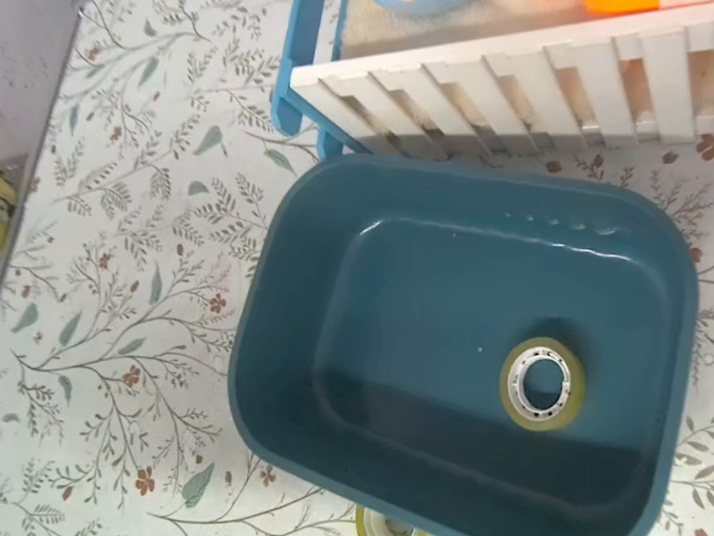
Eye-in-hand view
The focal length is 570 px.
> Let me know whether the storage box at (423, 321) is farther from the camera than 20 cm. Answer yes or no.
Yes
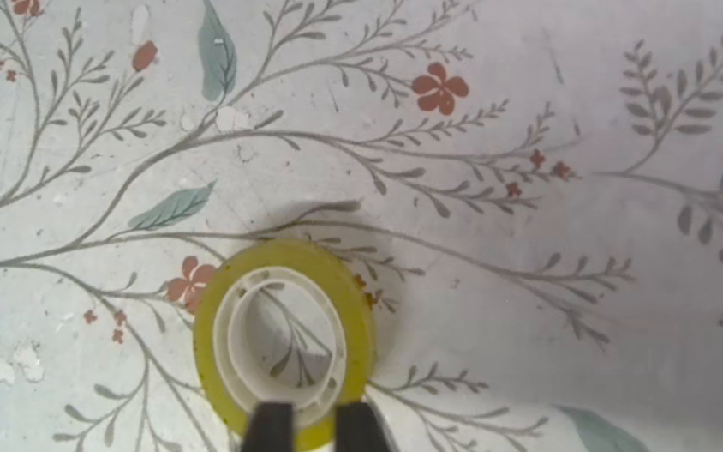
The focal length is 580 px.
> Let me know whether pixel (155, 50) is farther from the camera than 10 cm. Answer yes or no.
Yes
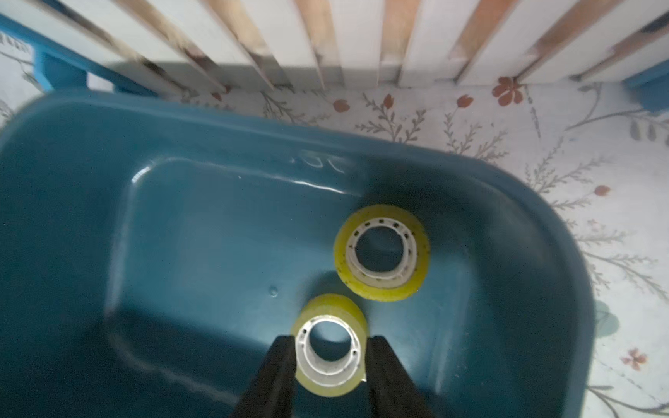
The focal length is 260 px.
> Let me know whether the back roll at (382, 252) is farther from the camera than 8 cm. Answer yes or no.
Yes
